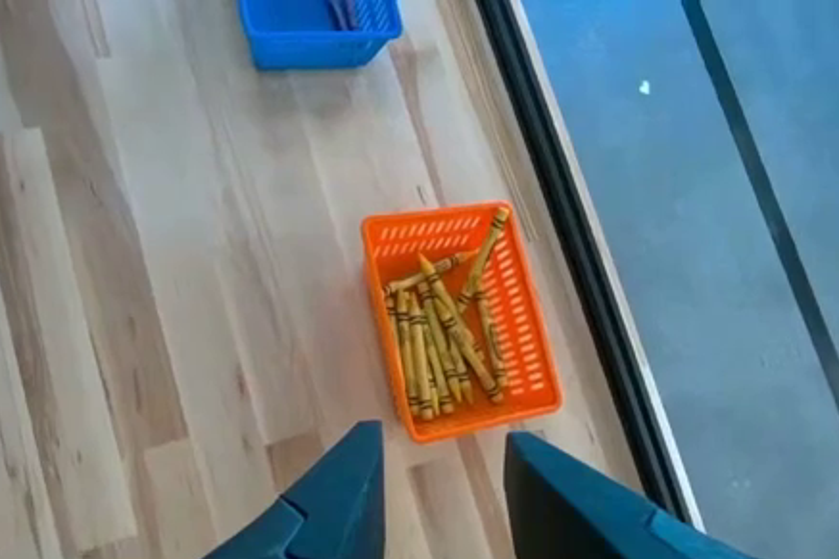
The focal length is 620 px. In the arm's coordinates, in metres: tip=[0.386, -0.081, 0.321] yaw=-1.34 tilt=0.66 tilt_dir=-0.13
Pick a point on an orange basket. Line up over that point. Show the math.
Orange basket: at (459, 329)
Where the gripper would land: (287, 491)
Gap right in the image ~ 0.120 m
Gap up in the image ~ 0.117 m
Image right, in the arm's axes = (cos(yaw), sin(yaw)) = (cos(-1.34), sin(-1.34)) = (0.229, -0.973)
Image up, in the arm's axes = (-sin(yaw), cos(yaw)) = (0.973, 0.229)
Move = gap right * image right + gap up * image up = 0.120 * (0.229, -0.973) + 0.117 * (0.973, 0.229) = (0.141, -0.090) m
Target = tip + move = (0.386, -0.081) + (0.141, -0.090) = (0.527, -0.171) m
Length of the move = sqrt(0.141**2 + (-0.090)**2) = 0.167 m
Lined up before moving (within 0.02 m)? 0.167 >= 0.02, so no
